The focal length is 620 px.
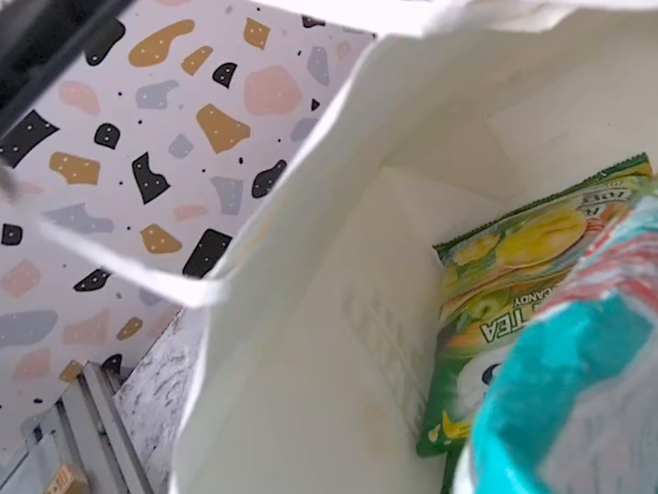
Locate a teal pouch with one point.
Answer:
(632, 367)

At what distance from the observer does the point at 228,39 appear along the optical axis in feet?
2.128

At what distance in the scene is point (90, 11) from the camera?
114mm

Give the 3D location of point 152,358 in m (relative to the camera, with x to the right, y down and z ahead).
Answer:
(-0.152, 0.094, 0.624)

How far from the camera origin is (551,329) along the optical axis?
0.294ft

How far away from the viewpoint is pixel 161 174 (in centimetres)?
66.5

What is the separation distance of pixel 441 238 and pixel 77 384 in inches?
17.85

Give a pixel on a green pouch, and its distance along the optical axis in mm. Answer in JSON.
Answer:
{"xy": [508, 301], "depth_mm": 292}

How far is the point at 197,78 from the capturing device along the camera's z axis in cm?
65.0

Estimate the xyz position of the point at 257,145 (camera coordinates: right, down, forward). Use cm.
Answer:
(-6.9, -10.3, 69.6)

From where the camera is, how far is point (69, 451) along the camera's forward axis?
2.057 feet

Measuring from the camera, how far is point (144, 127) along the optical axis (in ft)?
2.116

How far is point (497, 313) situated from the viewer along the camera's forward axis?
11.47 inches

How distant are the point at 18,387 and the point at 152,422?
6.77 inches
